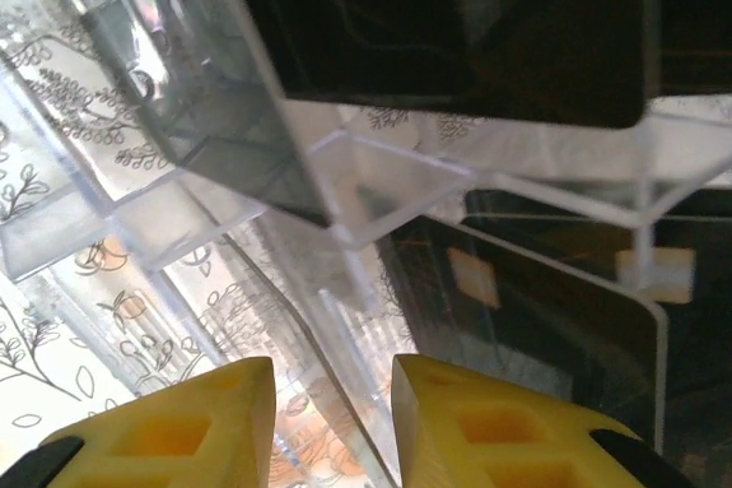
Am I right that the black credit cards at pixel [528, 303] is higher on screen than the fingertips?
yes
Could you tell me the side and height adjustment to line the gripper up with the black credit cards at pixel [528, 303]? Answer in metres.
0.030 m to the right; 0.023 m up
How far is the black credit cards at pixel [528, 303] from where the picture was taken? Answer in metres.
0.077 m
